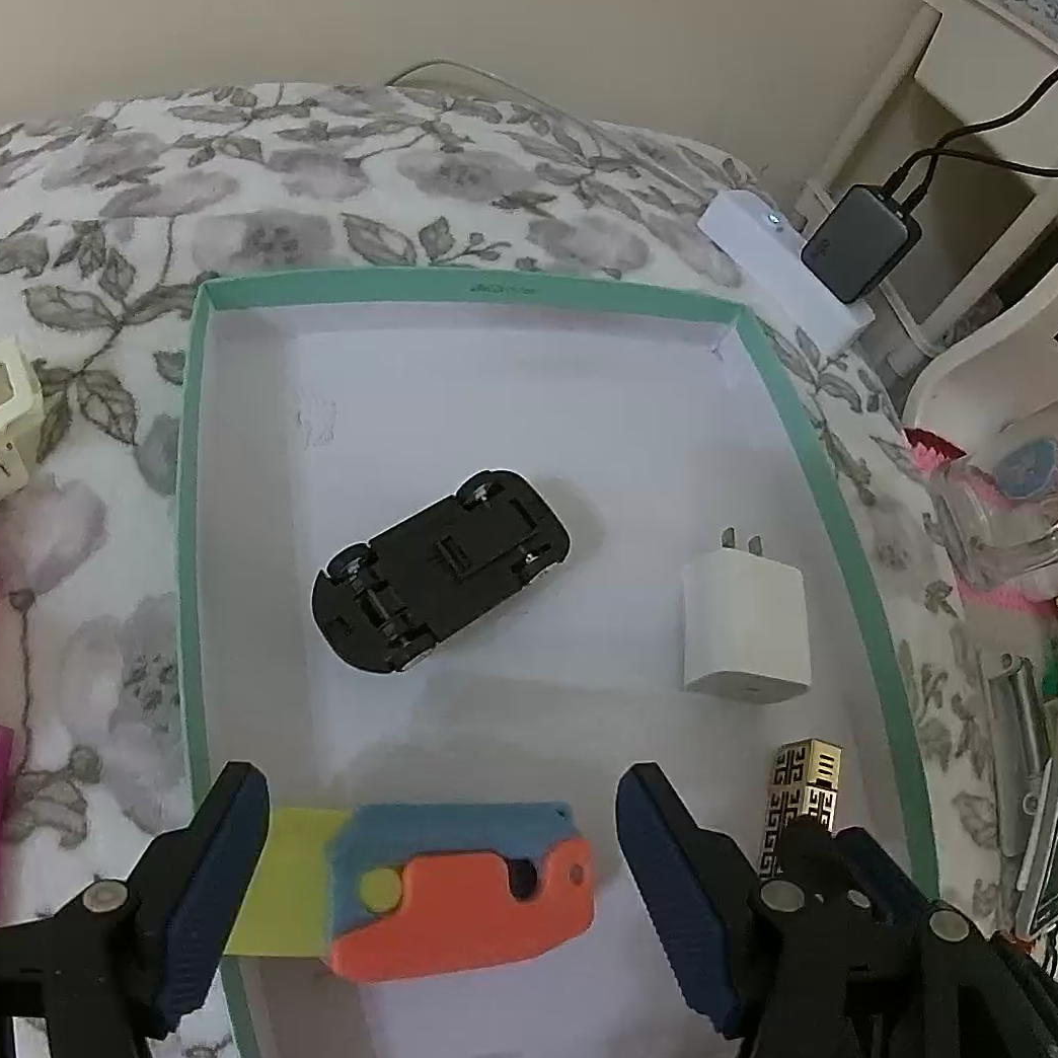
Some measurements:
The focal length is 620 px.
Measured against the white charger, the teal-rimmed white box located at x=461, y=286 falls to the left in the image.
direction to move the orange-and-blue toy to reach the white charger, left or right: right
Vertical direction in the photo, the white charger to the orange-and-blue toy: down.
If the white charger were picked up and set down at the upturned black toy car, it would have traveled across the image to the left.
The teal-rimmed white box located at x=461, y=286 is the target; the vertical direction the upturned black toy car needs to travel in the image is up.
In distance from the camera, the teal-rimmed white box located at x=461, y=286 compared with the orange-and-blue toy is farther.
